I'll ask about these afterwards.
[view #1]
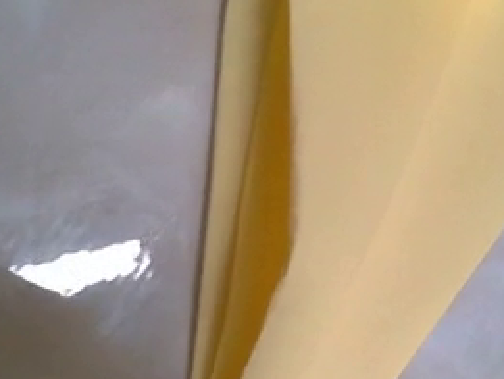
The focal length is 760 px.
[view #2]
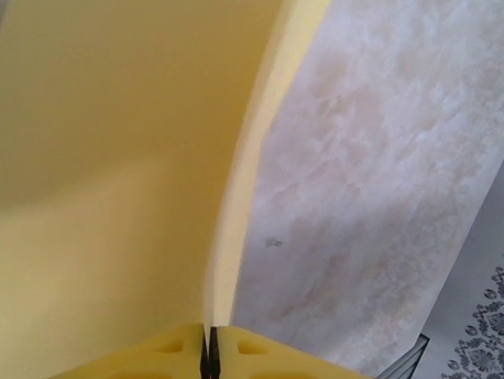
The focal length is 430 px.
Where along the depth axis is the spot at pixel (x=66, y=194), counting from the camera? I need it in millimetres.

Roughly 117 mm.

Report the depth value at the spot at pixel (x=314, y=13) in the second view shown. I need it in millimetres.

Roughly 167 mm.

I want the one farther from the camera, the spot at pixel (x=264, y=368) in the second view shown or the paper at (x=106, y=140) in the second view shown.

The paper at (x=106, y=140) in the second view shown.

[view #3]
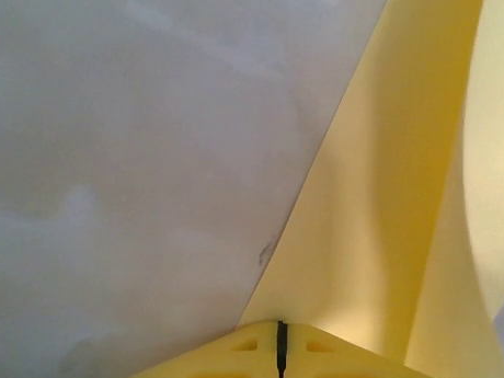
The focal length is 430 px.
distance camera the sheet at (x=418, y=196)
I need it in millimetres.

Roughly 94 mm.

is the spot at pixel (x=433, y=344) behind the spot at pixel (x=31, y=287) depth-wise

Yes.

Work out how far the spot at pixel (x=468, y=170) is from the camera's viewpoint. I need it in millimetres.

Roughly 98 mm.

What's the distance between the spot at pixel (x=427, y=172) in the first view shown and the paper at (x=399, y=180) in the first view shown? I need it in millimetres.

Roughly 6 mm.

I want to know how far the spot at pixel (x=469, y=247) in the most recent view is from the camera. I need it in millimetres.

Roughly 110 mm.

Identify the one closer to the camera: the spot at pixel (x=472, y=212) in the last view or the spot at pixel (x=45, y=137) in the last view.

The spot at pixel (x=45, y=137) in the last view.

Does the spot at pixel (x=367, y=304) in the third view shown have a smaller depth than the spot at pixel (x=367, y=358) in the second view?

Yes.

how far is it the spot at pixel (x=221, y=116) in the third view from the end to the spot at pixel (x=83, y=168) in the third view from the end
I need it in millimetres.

Roughly 16 mm.

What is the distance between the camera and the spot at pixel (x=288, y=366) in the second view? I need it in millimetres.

Roughly 73 mm.

